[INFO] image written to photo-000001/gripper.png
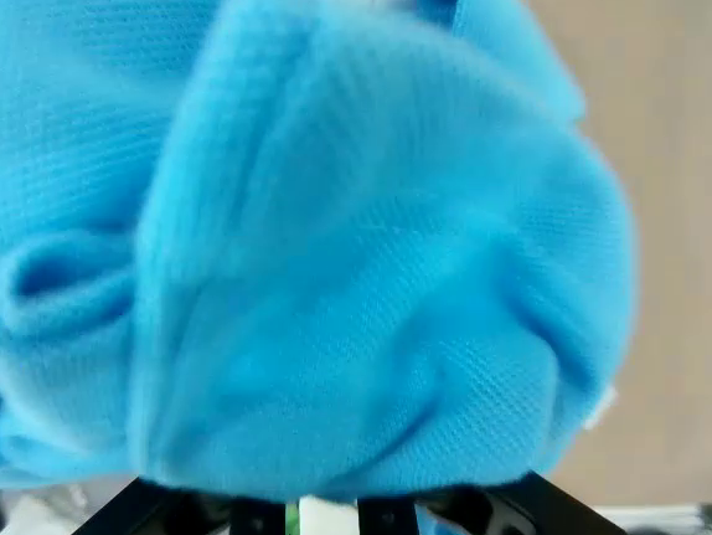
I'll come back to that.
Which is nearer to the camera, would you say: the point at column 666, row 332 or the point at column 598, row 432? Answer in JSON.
{"answer": "point at column 666, row 332"}
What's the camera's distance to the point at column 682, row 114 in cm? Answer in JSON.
{"answer_cm": 19}
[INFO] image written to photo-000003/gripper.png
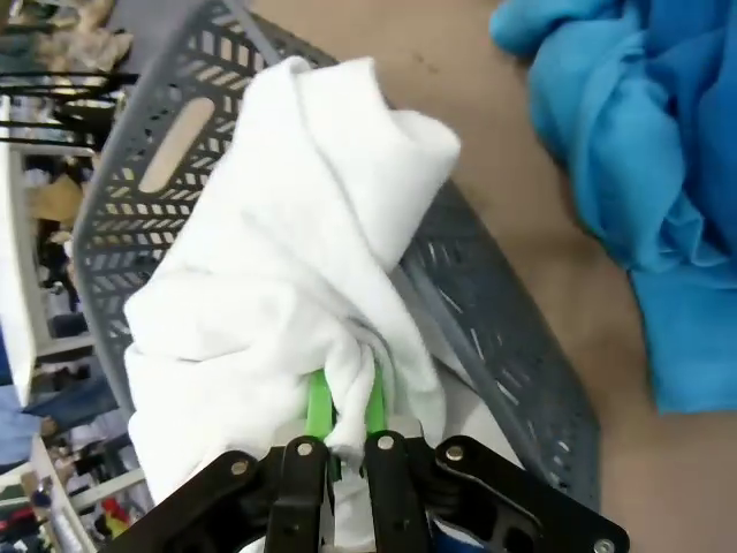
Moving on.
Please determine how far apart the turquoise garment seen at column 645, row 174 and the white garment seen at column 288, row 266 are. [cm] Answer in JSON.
{"answer_cm": 13}
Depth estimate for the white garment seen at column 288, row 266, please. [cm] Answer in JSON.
{"answer_cm": 12}
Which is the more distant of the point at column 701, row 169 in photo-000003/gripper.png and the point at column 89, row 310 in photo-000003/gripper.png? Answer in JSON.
{"answer": "point at column 89, row 310 in photo-000003/gripper.png"}
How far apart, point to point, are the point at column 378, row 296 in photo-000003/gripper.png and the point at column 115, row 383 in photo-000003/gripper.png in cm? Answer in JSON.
{"answer_cm": 21}
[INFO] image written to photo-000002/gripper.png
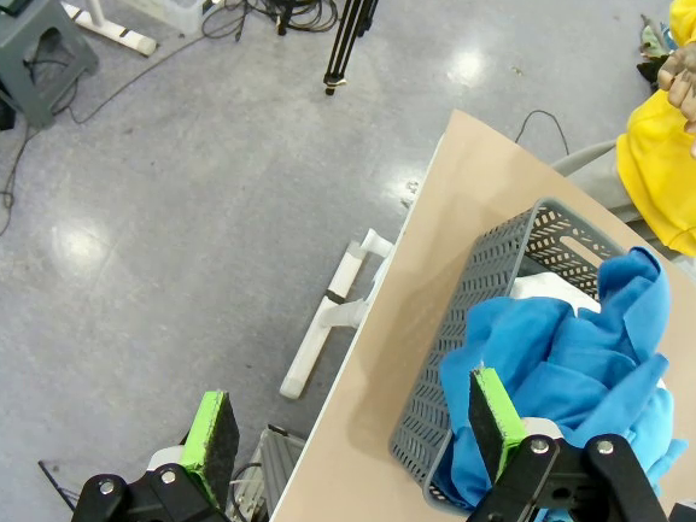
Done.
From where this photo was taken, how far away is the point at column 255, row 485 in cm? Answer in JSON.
{"answer_cm": 113}
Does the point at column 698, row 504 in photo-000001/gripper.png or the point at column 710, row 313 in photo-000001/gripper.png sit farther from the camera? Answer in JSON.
{"answer": "point at column 698, row 504 in photo-000001/gripper.png"}
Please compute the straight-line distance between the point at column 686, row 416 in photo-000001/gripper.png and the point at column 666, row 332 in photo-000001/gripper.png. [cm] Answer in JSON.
{"answer_cm": 8}
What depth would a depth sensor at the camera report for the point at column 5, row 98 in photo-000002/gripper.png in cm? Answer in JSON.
{"answer_cm": 110}
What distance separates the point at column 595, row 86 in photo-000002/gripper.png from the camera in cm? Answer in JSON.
{"answer_cm": 176}
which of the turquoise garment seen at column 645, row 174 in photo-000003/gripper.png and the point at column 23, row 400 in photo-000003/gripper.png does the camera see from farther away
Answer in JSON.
{"answer": "point at column 23, row 400 in photo-000003/gripper.png"}
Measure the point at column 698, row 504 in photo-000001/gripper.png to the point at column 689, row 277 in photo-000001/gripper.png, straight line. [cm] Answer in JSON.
{"answer_cm": 23}
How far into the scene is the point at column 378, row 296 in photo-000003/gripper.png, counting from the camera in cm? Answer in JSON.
{"answer_cm": 11}
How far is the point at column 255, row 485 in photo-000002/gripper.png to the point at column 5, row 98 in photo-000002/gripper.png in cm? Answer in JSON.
{"answer_cm": 152}
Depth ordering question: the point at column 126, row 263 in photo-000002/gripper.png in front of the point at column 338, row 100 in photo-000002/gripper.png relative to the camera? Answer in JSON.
{"answer": true}
